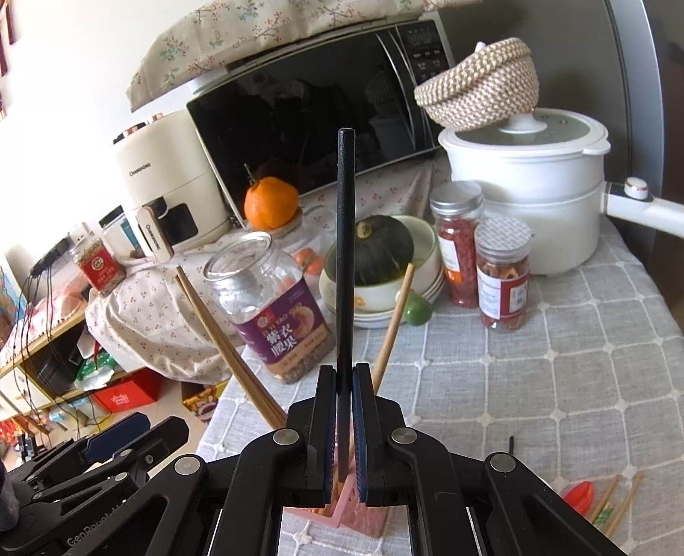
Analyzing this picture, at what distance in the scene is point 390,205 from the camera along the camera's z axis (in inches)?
24.53

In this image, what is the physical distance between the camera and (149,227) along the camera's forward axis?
1.668 ft

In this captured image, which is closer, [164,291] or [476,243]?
[476,243]

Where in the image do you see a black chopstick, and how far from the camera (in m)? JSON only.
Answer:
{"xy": [345, 240], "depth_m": 0.106}

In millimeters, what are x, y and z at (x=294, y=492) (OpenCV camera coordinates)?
(-12, 49, 62)

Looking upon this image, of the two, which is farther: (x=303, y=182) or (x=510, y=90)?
(x=303, y=182)

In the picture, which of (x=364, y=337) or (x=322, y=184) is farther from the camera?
(x=322, y=184)

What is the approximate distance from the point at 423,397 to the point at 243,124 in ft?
1.588

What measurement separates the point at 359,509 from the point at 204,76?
1.920ft

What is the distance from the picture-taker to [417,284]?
35.9 cm

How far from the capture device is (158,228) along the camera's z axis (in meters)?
0.515

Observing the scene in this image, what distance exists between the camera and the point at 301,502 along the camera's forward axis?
0.063 meters

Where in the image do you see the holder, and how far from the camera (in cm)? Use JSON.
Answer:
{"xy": [364, 518], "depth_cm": 18.4}

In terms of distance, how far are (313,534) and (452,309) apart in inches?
12.06

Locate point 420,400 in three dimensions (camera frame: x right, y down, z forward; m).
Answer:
(0.080, 0.117, 0.307)

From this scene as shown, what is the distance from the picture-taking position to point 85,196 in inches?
27.93

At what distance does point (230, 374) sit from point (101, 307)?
367 mm

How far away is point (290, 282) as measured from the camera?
13.29 inches

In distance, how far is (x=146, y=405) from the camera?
2.829 ft
